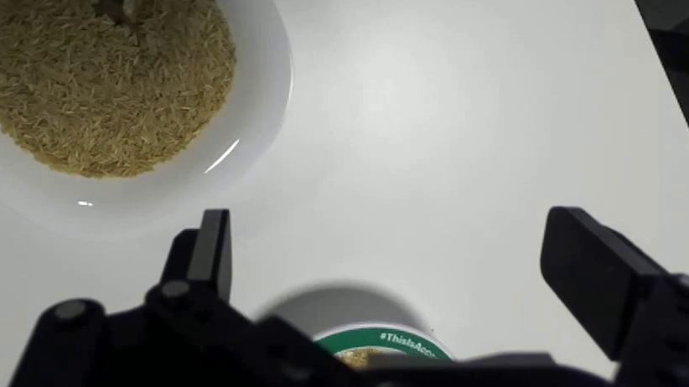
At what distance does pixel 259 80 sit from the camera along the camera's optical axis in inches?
13.85

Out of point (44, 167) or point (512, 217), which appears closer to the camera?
point (44, 167)

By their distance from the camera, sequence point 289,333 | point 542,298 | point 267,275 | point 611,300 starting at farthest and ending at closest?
point 542,298 > point 267,275 > point 611,300 > point 289,333

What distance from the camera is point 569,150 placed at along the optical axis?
1.471ft

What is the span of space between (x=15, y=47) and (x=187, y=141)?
118 mm

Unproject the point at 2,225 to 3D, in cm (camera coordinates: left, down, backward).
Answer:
(23.5, 2.3, -37.2)

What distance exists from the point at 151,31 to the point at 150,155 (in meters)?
0.080

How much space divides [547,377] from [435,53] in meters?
0.329

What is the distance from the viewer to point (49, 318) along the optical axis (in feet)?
0.337

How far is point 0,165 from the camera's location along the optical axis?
0.342 meters

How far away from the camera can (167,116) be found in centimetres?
35.2

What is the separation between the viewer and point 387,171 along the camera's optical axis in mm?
421

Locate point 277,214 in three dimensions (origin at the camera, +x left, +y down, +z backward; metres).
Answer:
(0.049, 0.015, -0.414)

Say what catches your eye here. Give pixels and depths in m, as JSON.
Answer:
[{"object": "bowl", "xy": [374, 339], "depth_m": 0.414}]

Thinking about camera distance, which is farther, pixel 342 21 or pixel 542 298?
pixel 542 298

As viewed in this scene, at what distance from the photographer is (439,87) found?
40.6 cm

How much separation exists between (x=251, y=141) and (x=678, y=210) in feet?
1.142

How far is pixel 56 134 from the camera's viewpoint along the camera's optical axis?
1.115 feet
